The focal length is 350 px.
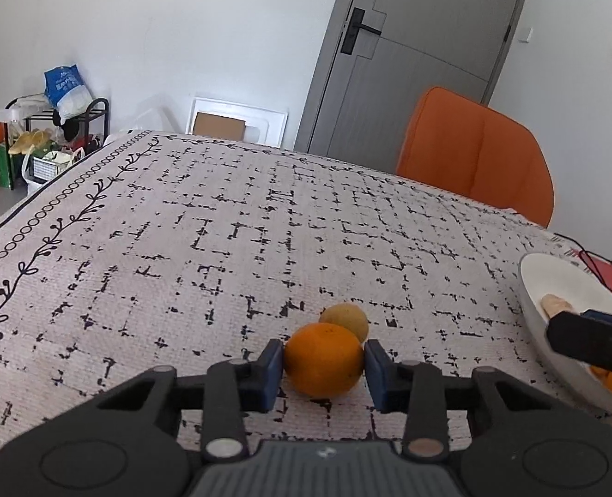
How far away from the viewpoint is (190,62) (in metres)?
1.382

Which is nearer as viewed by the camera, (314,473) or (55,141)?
(314,473)

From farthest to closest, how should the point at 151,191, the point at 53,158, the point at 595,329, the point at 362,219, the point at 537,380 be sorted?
the point at 53,158
the point at 362,219
the point at 151,191
the point at 537,380
the point at 595,329

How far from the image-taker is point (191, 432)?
12.5 cm

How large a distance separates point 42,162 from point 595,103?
2.181 meters

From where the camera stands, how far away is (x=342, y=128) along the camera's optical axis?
156.5cm

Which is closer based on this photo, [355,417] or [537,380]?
[355,417]

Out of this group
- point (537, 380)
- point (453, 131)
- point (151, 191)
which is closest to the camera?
point (537, 380)

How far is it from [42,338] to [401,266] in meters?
0.252

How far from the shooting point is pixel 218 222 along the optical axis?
259 mm

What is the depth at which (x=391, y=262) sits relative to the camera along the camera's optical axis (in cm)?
26.7

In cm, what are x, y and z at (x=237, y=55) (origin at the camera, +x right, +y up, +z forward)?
(-32.6, 88.8, 138.2)

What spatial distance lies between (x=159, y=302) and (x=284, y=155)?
292mm

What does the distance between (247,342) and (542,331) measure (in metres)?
0.197

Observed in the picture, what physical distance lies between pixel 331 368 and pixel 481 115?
80.8 centimetres

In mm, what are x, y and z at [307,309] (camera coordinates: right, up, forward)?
(1, -36, 203)

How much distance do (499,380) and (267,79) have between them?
5.293 feet

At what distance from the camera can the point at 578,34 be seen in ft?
2.697

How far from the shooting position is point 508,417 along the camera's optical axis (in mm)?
61

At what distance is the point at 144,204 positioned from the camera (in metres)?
0.261

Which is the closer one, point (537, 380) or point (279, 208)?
point (537, 380)

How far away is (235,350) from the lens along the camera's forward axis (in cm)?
16.8

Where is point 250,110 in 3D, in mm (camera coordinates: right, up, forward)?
(-266, 644, 1508)
